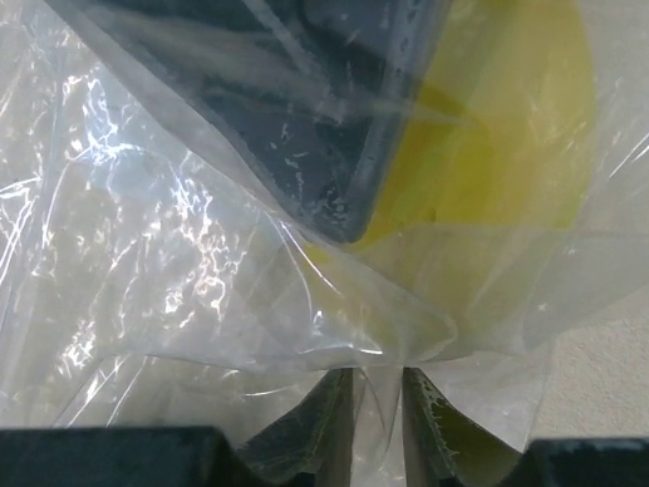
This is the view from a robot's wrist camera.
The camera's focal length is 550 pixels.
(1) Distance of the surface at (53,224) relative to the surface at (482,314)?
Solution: 0.135 m
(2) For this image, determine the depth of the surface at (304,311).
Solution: 0.168 m
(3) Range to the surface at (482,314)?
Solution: 0.162 m
